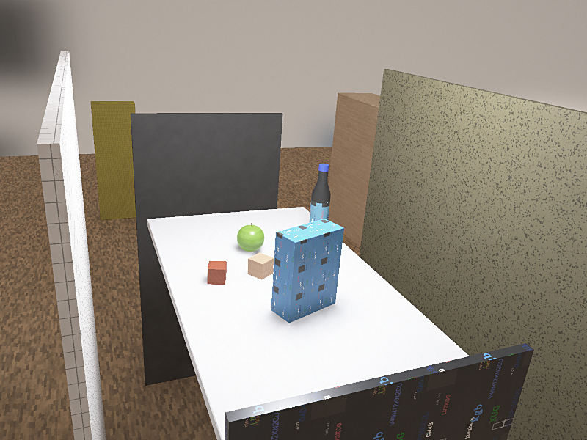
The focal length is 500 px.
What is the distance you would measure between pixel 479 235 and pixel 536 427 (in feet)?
1.673

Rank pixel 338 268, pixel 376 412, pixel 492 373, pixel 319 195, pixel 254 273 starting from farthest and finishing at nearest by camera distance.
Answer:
pixel 319 195 → pixel 254 273 → pixel 338 268 → pixel 492 373 → pixel 376 412

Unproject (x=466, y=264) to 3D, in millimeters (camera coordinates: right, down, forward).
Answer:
(504, 130, 1457)

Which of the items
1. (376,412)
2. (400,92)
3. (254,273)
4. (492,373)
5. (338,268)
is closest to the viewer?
(376,412)

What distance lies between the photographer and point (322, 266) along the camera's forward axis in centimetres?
114.9

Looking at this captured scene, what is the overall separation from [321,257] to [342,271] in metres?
0.271

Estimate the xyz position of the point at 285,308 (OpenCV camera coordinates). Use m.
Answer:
(-0.018, 0.201, 1.135)

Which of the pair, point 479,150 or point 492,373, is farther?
point 479,150

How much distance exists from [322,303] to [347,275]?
7.81 inches

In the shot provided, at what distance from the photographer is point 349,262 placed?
144.3 cm

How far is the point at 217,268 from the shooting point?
126.3 cm

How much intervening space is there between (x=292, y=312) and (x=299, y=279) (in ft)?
0.270

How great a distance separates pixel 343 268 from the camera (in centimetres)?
140.6

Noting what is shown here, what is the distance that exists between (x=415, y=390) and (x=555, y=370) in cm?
56.2

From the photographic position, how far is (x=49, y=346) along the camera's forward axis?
2439 millimetres

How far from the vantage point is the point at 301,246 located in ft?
3.538

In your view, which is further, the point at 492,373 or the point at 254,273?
the point at 254,273

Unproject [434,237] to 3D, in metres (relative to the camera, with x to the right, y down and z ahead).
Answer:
(0.446, 0.057, 1.586)

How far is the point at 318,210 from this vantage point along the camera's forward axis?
1562 millimetres

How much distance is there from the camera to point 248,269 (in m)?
1.330

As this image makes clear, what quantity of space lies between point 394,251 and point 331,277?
67.7 centimetres

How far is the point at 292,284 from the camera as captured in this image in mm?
1100
